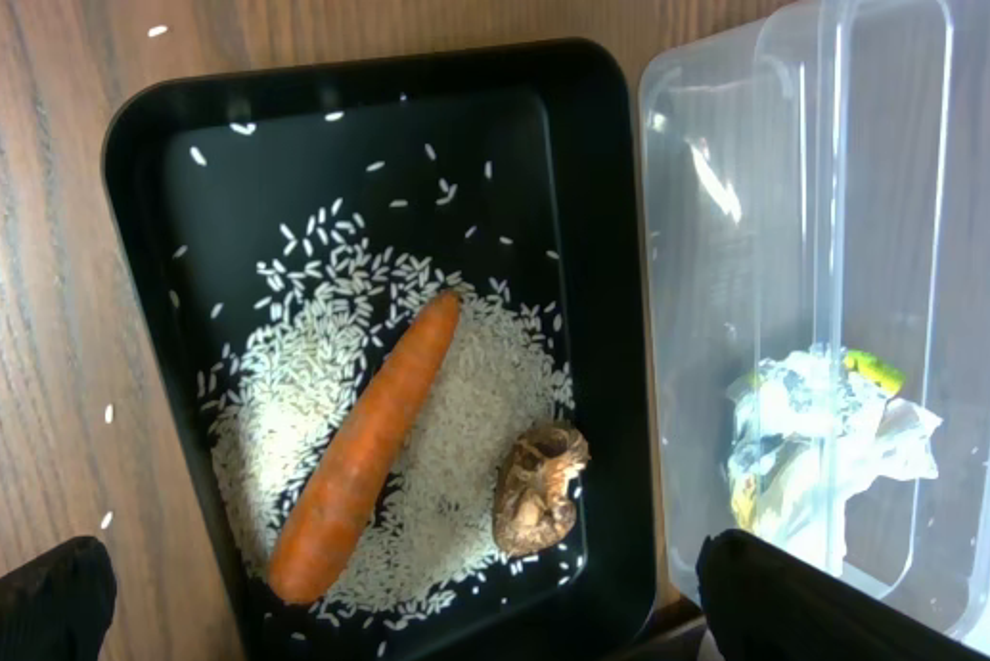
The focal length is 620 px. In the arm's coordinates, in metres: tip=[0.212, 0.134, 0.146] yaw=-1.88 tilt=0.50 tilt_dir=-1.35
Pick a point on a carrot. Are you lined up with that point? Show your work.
Carrot: pixel (334, 508)
Where the gripper would land: (231, 355)
Offset right in the picture ~ 0.032 m
Offset up in the picture ~ -0.056 m
Picture right, in the arm's axes = (cos(yaw), sin(yaw)) = (cos(-1.88), sin(-1.88)) = (-0.304, -0.953)
Picture up, in the arm's axes = (-sin(yaw), cos(yaw)) = (0.953, -0.304)
Move = offset right * picture right + offset up * picture up = 0.032 * (-0.304, -0.953) + (-0.056) * (0.953, -0.304) = (-0.063, -0.013) m
Target = tip + move = (0.212, 0.134) + (-0.063, -0.013) = (0.149, 0.121) m
Length of the move = sqrt((-0.063)**2 + (-0.013)**2) = 0.064 m
Lined up (within 0.02 m)? 0.064 >= 0.02, so no
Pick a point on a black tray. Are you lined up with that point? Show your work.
Black tray: pixel (521, 106)
Where the gripper would land: (231, 355)
Offset right in the picture ~ 0.122 m
Offset up in the picture ~ 0.097 m
Picture right, in the arm's axes = (cos(yaw), sin(yaw)) = (cos(-1.88), sin(-1.88)) = (-0.304, -0.953)
Picture up, in the arm's axes = (-sin(yaw), cos(yaw)) = (0.953, -0.304)
Move = offset right * picture right + offset up * picture up = 0.122 * (-0.304, -0.953) + 0.097 * (0.953, -0.304) = (0.055, -0.146) m
Target = tip + move = (0.212, 0.134) + (0.055, -0.146) = (0.267, -0.012) m
Length of the move = sqrt(0.055**2 + (-0.146)**2) = 0.156 m
Lined up (within 0.02 m)? 0.156 >= 0.02, so no
